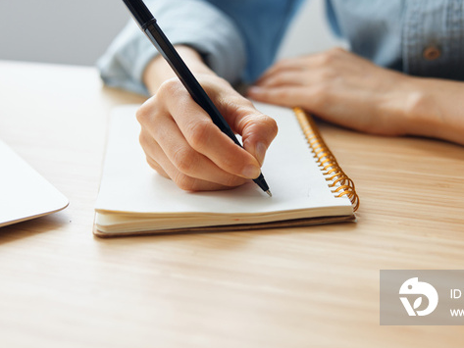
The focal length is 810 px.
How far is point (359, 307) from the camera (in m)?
0.369
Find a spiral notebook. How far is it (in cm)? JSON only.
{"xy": [224, 210], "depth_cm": 42.6}
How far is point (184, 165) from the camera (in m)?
0.436
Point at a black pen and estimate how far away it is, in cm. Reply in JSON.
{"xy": [170, 54], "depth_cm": 44.9}
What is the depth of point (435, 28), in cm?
59.0
